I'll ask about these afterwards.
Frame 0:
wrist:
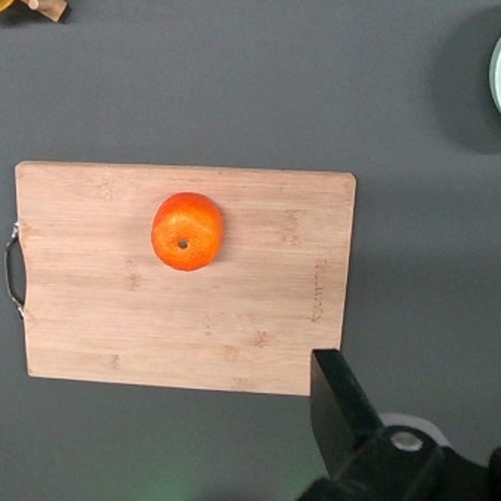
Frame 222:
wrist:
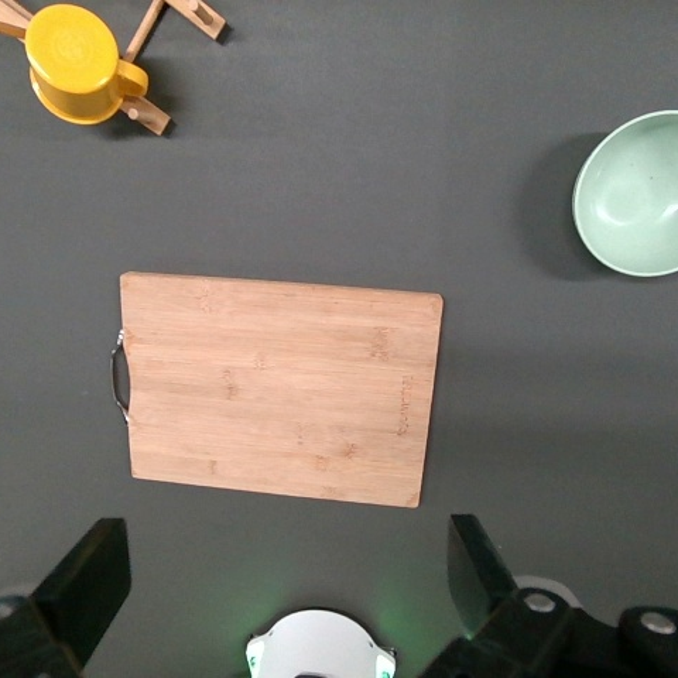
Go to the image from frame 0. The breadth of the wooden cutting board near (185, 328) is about 0.321 metres.
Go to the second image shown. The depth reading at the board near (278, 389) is 0.580 metres.
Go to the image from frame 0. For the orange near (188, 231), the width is 0.065 metres.
